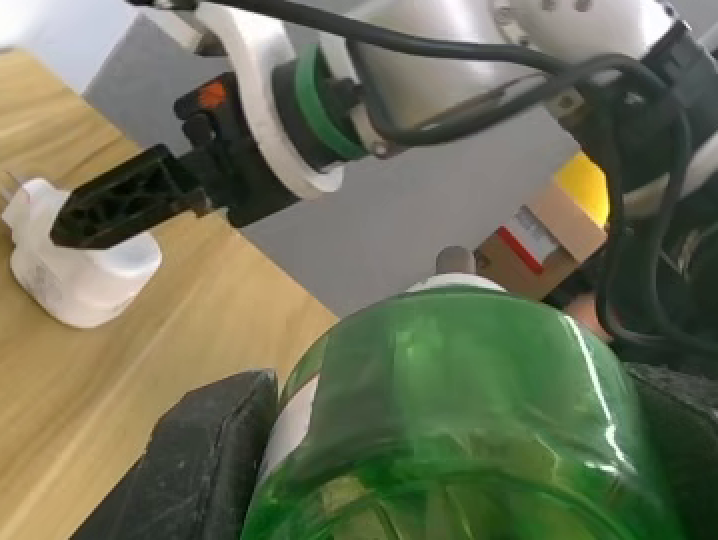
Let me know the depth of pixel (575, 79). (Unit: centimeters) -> Pixel (575, 79) sits about 27.9 cm away.
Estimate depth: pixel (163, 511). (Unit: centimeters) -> It's roughly 6.6 cm from the lens.
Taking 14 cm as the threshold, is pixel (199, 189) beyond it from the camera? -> Yes
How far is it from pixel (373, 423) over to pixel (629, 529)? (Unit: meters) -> About 0.024 m, straight-line.
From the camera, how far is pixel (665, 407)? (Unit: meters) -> Depth: 0.080 m.
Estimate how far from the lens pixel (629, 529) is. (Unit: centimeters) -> Estimated at 6.6 cm.
